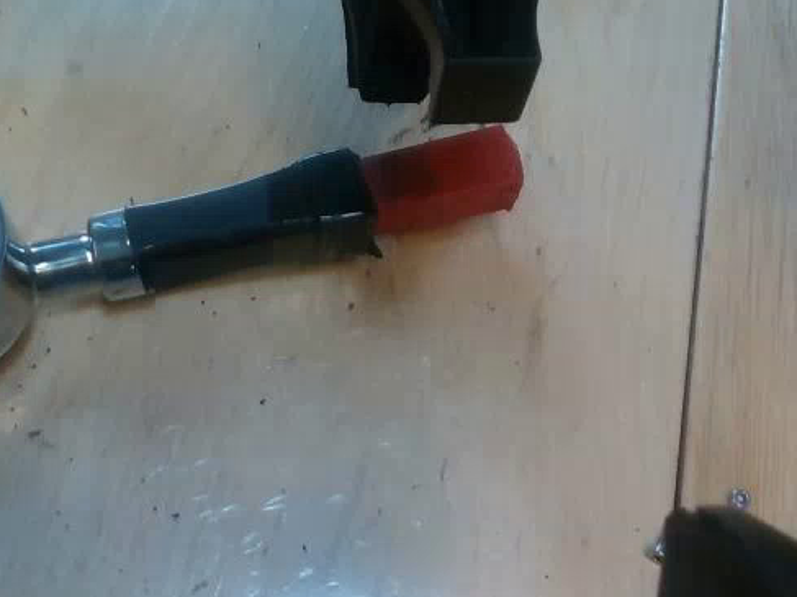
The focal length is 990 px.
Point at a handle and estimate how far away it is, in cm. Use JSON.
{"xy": [308, 213], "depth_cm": 28.1}
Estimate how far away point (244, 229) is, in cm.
28.1
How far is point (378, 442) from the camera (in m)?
0.285
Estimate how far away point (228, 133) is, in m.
0.327
